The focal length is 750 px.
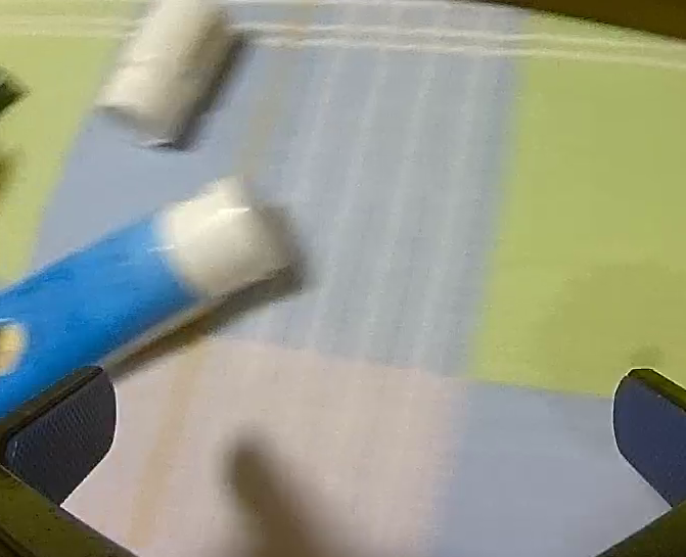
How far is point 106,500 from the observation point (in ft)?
0.667

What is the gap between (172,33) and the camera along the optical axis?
228 mm

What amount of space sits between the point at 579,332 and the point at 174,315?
0.346ft

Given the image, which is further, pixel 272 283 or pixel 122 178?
pixel 122 178

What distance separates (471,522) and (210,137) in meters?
0.141

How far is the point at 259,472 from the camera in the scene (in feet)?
0.645

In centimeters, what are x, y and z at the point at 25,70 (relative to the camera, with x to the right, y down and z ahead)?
(-12.6, -7.9, 27.5)

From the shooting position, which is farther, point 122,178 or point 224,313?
point 122,178

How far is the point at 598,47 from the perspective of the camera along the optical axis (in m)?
0.214

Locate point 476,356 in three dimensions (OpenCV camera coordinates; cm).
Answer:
(3.4, 2.0, 19.3)

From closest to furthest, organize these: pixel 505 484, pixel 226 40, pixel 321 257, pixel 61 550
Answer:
pixel 61 550, pixel 505 484, pixel 321 257, pixel 226 40

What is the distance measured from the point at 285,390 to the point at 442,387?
42 mm

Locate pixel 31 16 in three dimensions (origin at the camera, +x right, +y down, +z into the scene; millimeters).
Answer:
(-131, -106, 286)

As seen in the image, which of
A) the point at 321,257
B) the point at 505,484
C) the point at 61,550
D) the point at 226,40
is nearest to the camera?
the point at 61,550

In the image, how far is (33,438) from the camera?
0.339 ft

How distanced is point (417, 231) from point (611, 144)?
60mm

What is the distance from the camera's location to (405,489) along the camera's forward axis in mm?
186

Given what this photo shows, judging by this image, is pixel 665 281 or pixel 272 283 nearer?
pixel 665 281

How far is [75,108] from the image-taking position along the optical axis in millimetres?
260

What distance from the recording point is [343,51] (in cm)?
23.8

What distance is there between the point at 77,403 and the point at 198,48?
146mm

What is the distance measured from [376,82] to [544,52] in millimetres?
53

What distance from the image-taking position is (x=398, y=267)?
0.680 feet
